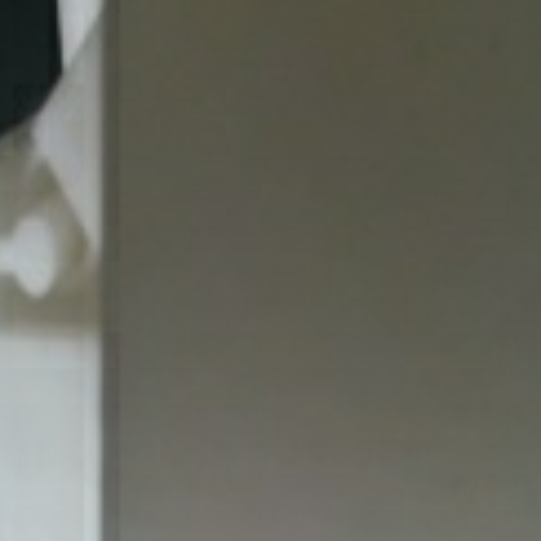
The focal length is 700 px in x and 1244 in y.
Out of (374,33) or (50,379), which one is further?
(50,379)

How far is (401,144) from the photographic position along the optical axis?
57 millimetres

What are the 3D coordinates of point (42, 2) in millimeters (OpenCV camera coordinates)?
(-71, -47, 231)

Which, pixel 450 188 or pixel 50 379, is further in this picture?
pixel 50 379

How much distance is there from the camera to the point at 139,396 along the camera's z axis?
6.3 cm

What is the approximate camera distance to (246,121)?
0.06 metres

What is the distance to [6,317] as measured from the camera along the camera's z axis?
10.3cm

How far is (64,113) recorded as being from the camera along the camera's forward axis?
0.324 ft

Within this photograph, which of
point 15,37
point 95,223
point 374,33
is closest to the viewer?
point 374,33

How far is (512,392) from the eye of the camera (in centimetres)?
5.8

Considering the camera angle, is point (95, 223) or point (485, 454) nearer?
point (485, 454)

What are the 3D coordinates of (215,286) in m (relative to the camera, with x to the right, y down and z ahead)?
(-0.005, 0.001, 0.061)

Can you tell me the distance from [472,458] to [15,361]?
0.07 meters

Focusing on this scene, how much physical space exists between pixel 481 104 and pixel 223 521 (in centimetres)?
3.1

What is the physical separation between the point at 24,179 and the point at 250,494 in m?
0.05

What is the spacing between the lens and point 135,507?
6.5cm

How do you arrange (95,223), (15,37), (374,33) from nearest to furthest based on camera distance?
(374,33)
(95,223)
(15,37)

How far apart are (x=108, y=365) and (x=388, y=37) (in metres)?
0.03

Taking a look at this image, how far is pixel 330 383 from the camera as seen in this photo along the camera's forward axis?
0.06 metres

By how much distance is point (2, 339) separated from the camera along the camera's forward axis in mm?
103

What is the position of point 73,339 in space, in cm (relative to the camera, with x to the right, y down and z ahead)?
(-2.8, 0.6, 10.2)
